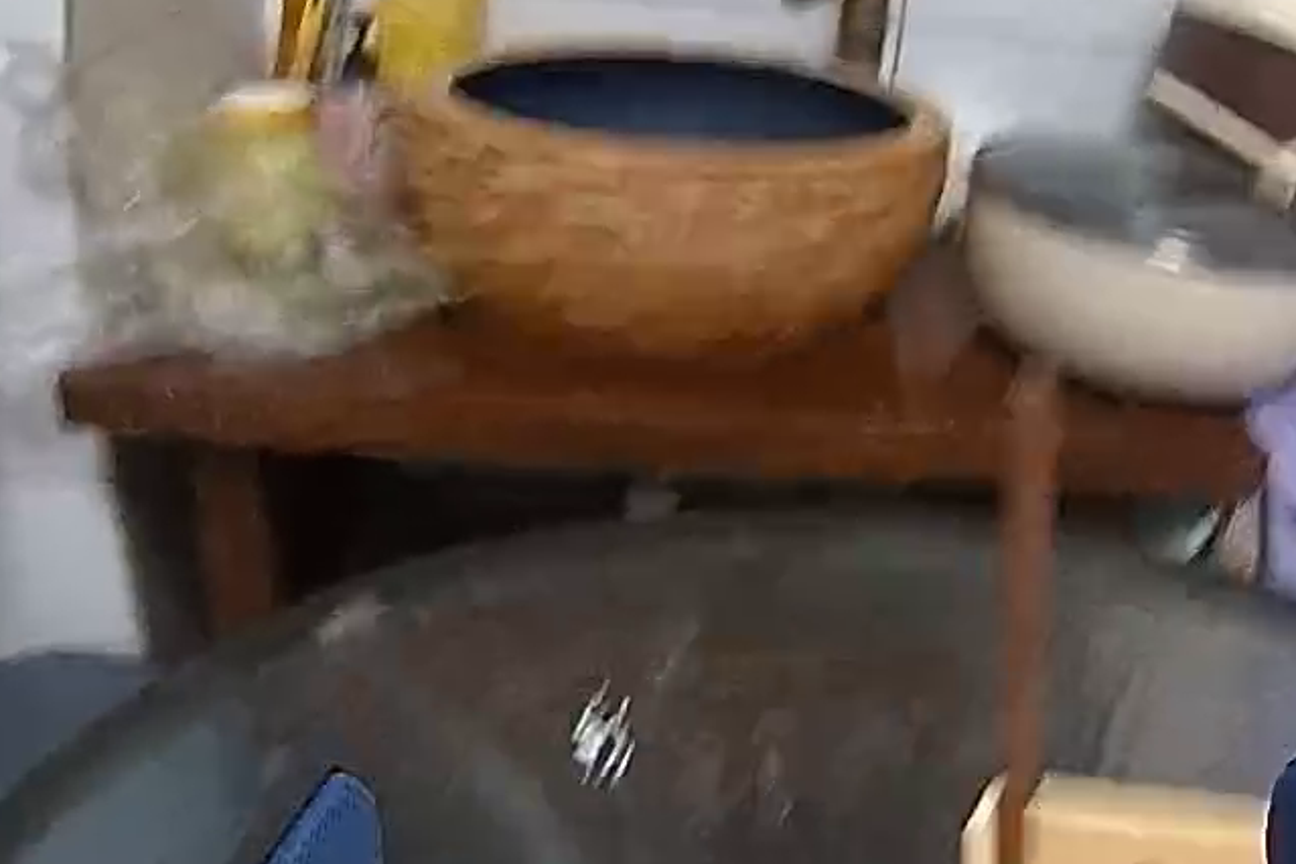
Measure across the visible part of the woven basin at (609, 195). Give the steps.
True size ~ 34.8 cm
Edge pixels: (406, 179), (929, 226)
Apparent size = sqrt((929 - 406)**2 + (226 - 179)**2) = 525 px
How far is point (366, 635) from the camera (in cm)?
51.1
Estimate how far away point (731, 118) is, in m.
0.996
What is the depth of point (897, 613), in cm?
58.2
